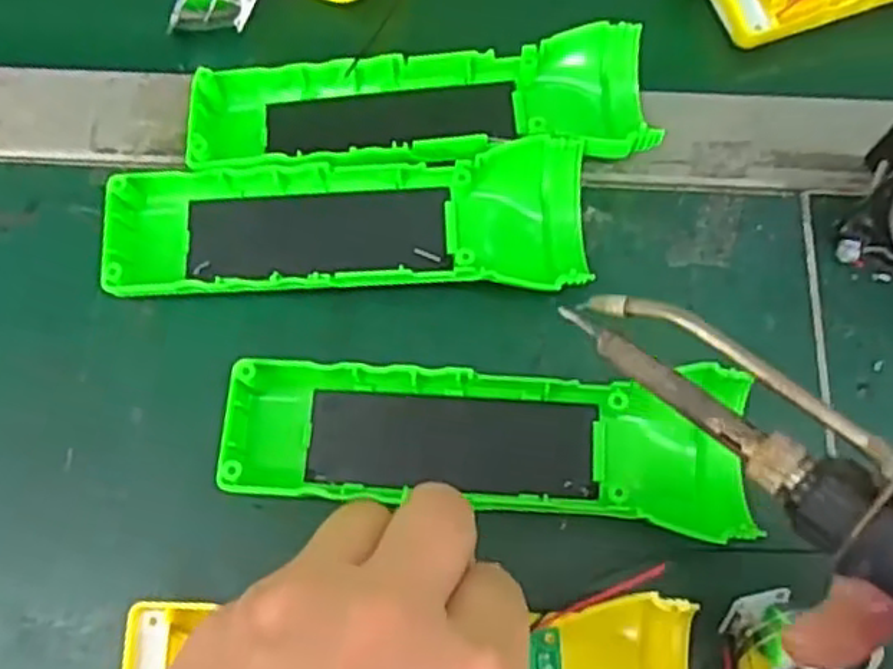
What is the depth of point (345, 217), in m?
0.28
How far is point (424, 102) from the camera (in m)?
0.29
